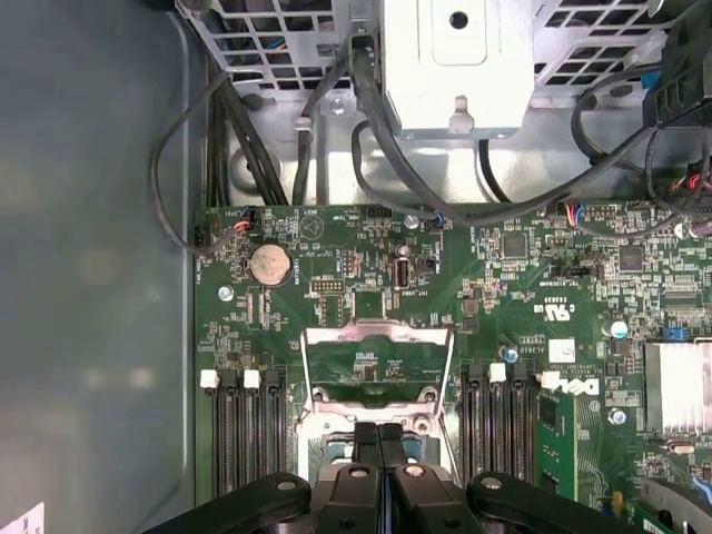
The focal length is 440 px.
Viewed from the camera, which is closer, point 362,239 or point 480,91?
point 480,91

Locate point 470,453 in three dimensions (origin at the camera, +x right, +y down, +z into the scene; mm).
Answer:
(58, 89, 216)

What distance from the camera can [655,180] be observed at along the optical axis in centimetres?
22.4

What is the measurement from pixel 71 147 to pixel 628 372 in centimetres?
25.2

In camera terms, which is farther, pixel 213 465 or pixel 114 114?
pixel 213 465

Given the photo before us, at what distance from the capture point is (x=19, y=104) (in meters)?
0.108

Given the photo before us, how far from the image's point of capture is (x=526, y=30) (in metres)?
0.143

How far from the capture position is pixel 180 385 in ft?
0.699

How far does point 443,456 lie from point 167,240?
6.57 inches

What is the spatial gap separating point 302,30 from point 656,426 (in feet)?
0.793

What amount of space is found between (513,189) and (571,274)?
53 millimetres

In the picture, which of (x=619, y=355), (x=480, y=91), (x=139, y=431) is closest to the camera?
(x=480, y=91)

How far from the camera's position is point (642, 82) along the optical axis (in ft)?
0.701

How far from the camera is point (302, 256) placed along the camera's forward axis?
224 mm

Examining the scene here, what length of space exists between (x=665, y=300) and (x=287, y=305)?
0.189 meters

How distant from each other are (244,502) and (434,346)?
0.461 feet

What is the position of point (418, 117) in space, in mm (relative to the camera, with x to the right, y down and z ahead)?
(21, -50, 143)

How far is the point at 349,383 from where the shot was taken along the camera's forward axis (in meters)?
0.221

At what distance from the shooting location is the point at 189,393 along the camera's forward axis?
0.219 meters

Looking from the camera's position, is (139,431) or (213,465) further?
(213,465)

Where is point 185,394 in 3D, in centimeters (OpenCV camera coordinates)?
(-8.2, 6.0, 21.5)

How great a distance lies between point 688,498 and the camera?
171 mm

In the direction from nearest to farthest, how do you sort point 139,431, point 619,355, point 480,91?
1. point 480,91
2. point 139,431
3. point 619,355
